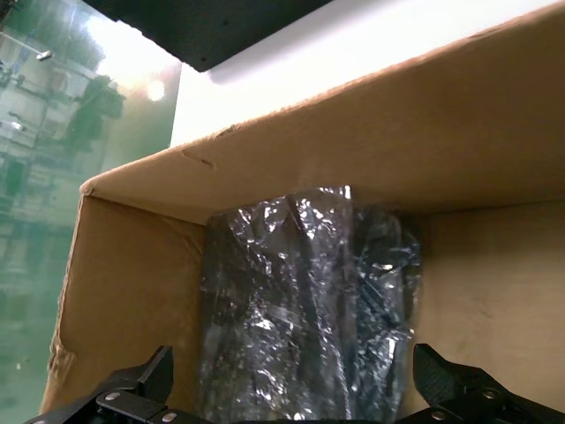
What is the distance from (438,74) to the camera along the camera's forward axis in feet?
0.341

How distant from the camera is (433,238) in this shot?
235 millimetres

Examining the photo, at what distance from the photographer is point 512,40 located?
0.089 meters

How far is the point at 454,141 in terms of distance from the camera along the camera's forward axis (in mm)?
143

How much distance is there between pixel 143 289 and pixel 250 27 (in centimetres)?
30.7

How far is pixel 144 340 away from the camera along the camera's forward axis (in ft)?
0.826

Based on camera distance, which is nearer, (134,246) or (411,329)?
(411,329)

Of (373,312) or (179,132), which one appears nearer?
(373,312)

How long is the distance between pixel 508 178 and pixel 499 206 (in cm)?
4.5

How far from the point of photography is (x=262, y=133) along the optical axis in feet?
0.482

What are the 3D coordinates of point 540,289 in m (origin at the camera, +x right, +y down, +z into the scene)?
(0.147, 0.045, 0.193)

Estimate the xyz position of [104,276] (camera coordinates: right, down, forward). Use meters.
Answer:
(-0.120, 0.046, 0.236)

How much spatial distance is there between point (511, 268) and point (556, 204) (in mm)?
45

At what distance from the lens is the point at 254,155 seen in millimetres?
169

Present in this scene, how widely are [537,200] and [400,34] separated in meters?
0.177

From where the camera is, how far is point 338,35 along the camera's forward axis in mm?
335

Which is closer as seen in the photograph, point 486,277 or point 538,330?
point 538,330

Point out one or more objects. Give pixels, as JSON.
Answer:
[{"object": "crinkly grey-silver plastic bag", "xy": [305, 309]}]
